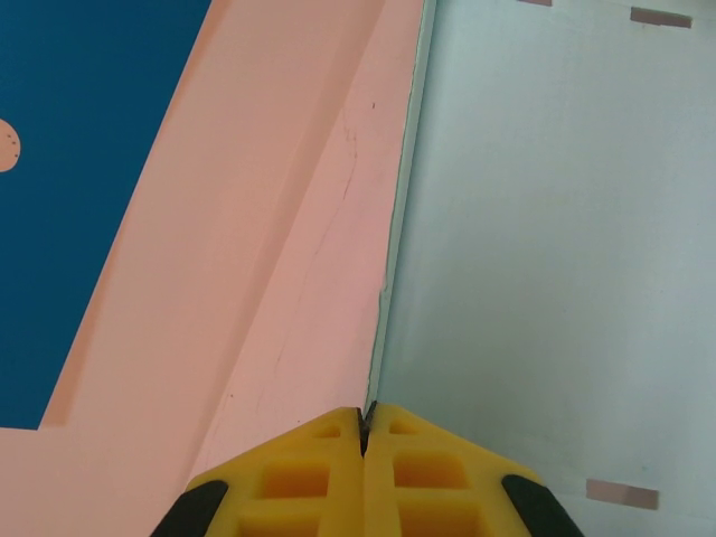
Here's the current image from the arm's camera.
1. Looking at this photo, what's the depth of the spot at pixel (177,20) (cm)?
approximately 32.6 cm
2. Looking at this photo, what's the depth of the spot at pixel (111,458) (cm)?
approximately 36.1 cm
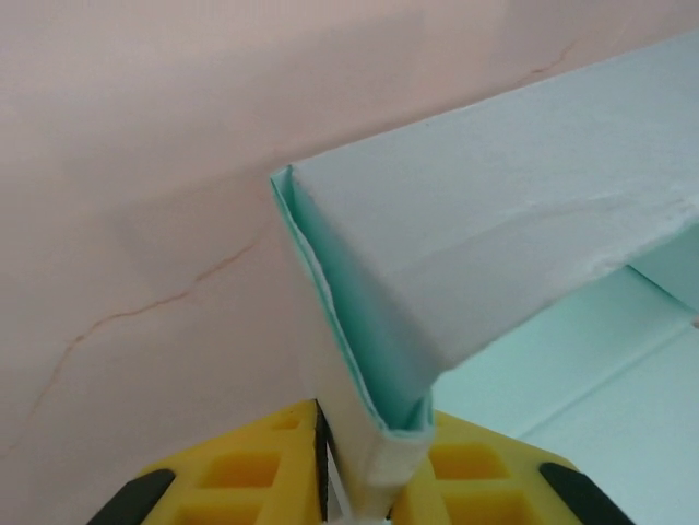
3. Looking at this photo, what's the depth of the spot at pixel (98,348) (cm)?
approximately 14.6 cm
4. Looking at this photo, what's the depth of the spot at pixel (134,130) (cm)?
approximately 19.3 cm
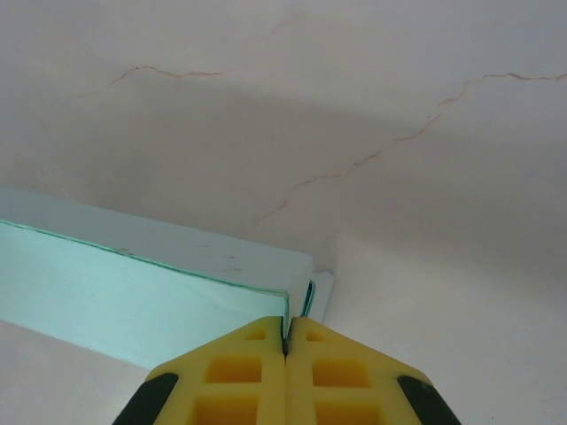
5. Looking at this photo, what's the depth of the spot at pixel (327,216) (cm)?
approximately 21.4 cm
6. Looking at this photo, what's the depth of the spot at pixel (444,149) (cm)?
approximately 20.8 cm
